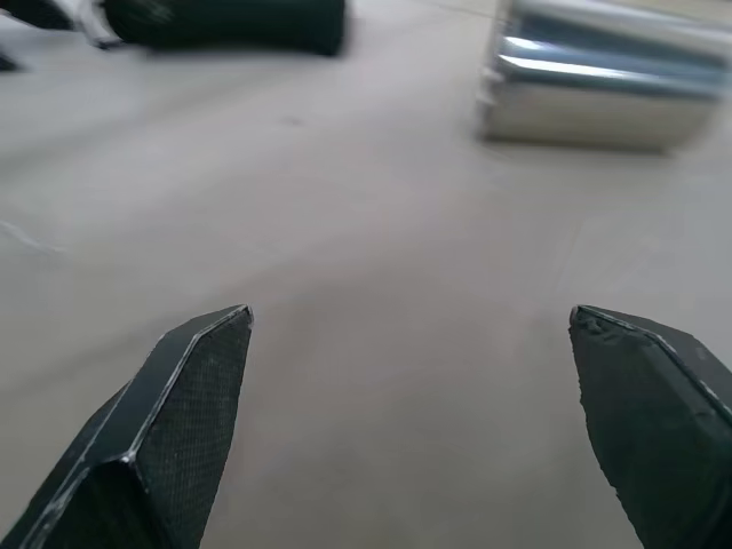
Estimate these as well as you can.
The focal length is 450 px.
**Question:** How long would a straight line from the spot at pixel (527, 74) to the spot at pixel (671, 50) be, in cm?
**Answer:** around 5.4 cm

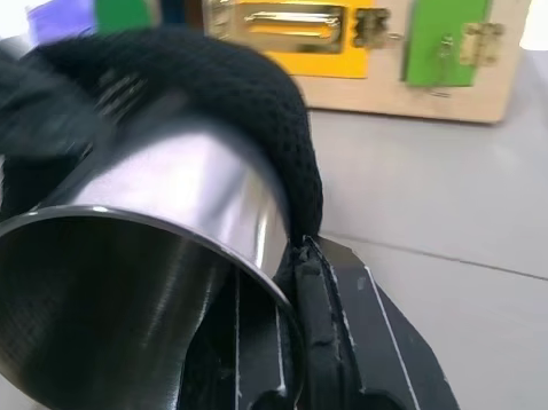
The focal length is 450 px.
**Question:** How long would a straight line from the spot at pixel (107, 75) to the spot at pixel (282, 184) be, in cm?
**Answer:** around 4.3 cm

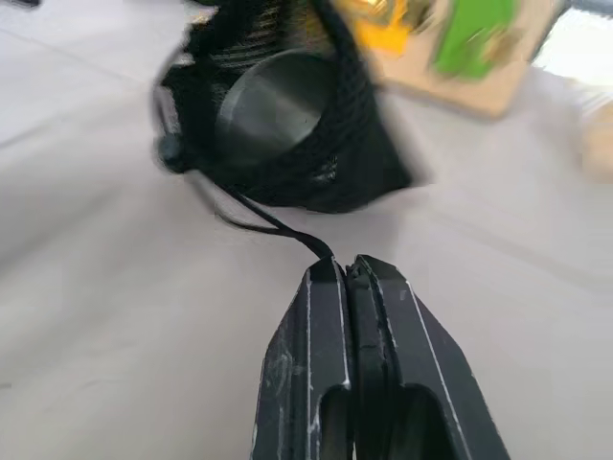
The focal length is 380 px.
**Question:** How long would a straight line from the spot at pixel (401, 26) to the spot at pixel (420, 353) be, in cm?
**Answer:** around 32.5 cm

